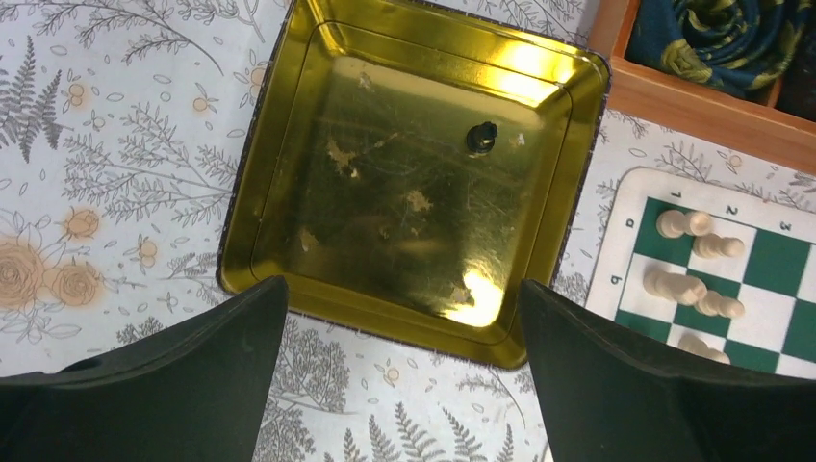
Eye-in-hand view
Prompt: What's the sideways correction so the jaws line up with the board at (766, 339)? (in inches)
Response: Right 9.2 inches

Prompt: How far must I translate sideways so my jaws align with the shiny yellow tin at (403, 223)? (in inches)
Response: Left 0.1 inches

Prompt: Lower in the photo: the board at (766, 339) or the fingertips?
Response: The board at (766, 339)

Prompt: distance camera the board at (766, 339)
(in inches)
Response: 10.4 inches

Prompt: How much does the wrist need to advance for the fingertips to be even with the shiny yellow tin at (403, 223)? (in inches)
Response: 3.6 inches

